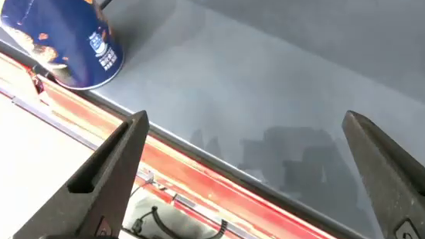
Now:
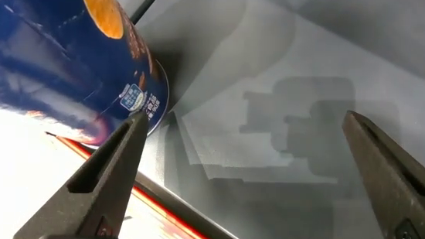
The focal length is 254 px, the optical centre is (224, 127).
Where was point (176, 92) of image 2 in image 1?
[129, 54]
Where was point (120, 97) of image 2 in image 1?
[90, 38]
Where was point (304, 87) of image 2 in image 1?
[209, 49]
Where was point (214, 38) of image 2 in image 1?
[154, 24]
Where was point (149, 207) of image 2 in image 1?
[110, 119]
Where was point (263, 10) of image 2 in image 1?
[185, 7]
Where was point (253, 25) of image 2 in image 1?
[178, 16]
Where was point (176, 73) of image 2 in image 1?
[129, 44]
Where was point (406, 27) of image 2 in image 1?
[271, 14]
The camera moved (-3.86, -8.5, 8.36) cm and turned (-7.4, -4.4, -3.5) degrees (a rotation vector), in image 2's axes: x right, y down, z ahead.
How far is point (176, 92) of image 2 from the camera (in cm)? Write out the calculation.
Match in image 1: (129, 54)
Lens distortion: small
With the camera's turn undone = (129, 54) rotated by (7.4, 4.4, 3.5) degrees = (152, 14)
Shift in y = 14 - 92 = -78 px
Pixels from centre = 14 - 127 = -113 px
Depth = (focal length * move down - pixels from centre * move ahead) / shift = (254 * (-8.5) - (-113) * 8.36) / (-78) = (-2159 - (-944.68)) / (-78) = -1214.32 / (-78) = 15.6 cm
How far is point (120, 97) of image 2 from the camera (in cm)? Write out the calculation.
Match in image 1: (90, 38)
Lens distortion: small
With the camera's turn undone = (90, 38) rotated by (7.4, 4.4, 3.5) degrees = (114, -4)
Shift in y = -4 - 97 = -101 px
Pixels from centre = -4 - 127 = -131 px
Depth = (focal length * move down - pixels from centre * move ahead) / shift = (254 * (-8.5) - (-131) * 8.36) / (-101) = (-2159 - (-1095.16)) / (-101) = -1063.84 / (-101) = 10.5 cm
